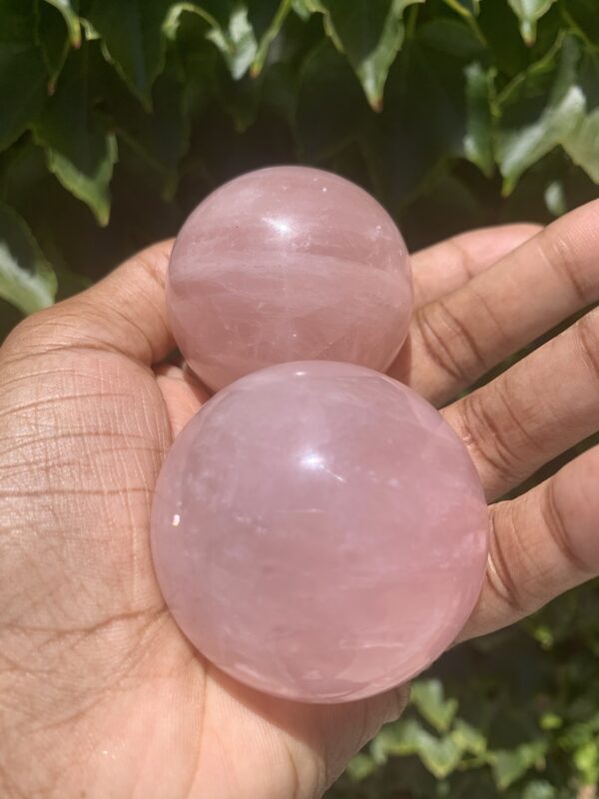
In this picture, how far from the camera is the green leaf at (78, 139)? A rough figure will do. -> Approximately 27cm.
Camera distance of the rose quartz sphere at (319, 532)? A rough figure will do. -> Approximately 22cm.
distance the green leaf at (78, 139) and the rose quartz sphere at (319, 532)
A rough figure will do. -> Approximately 11cm.
